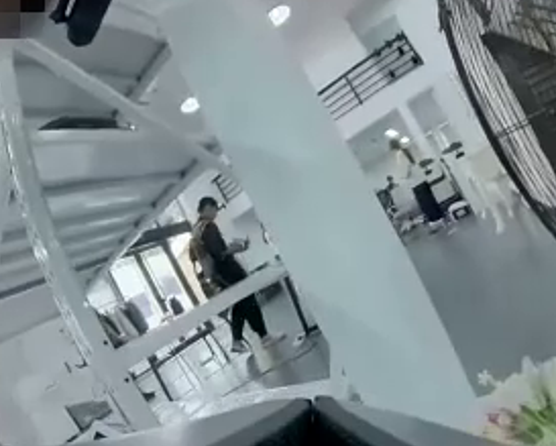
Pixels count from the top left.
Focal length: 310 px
Which is farther from the spot the photo was taken from, point (192, 163) or point (155, 159)?
point (192, 163)
At what distance from the camera does point (64, 159) appear?
~59.0 centimeters
Taking 50 centimeters as the threshold, is point (341, 243) beyond it from the camera? Return a boolean.
true
dist point (155, 159) to point (64, 159)?
~27.6 centimeters
